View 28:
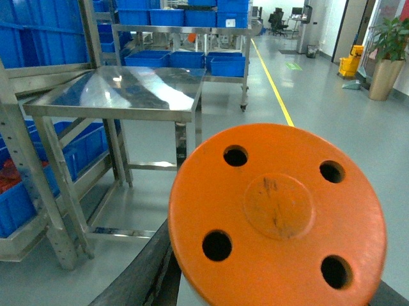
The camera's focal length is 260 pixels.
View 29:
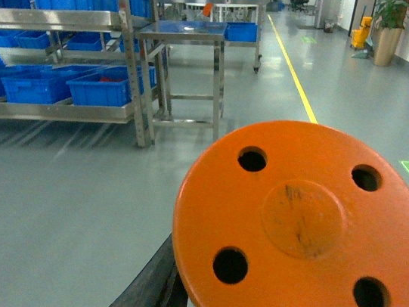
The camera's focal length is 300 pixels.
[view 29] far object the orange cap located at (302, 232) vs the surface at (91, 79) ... surface at (91, 79)
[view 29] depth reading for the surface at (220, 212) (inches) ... 3
